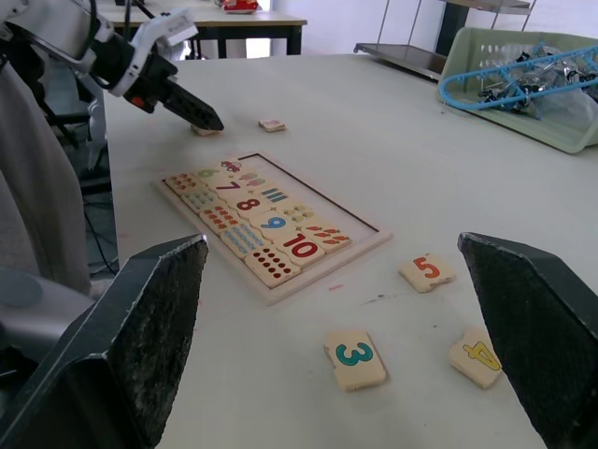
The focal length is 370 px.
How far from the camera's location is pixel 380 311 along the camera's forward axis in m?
0.240

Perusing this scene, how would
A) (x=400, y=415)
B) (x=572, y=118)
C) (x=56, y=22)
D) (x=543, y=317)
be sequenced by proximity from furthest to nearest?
(x=572, y=118) → (x=56, y=22) → (x=400, y=415) → (x=543, y=317)

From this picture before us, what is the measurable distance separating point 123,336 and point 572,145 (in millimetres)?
560

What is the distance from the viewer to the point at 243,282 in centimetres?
25.6

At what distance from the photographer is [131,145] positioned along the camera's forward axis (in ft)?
1.409

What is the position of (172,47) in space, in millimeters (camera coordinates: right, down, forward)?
(-151, -208, 432)

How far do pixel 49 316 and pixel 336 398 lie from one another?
1.210ft

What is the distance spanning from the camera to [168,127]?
18.90 inches

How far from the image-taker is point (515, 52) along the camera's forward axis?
2.077 feet

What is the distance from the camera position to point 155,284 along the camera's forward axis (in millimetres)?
70

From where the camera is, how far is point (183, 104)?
43.0 cm

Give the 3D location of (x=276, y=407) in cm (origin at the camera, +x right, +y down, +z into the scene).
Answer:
(-1.1, 9.4, 18.4)

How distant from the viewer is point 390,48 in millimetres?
891

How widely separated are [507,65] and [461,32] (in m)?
0.092

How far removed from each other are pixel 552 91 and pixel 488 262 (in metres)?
0.599

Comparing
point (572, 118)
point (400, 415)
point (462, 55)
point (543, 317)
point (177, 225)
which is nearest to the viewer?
point (543, 317)

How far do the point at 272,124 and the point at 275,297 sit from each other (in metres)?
0.307

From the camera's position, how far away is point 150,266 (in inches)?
2.85

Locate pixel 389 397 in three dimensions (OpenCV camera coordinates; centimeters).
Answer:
(4.8, 9.2, 19.1)

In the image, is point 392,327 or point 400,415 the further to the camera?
point 392,327

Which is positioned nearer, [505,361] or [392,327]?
[505,361]

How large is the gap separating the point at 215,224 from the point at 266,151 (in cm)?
15.9

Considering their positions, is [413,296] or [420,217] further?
[420,217]
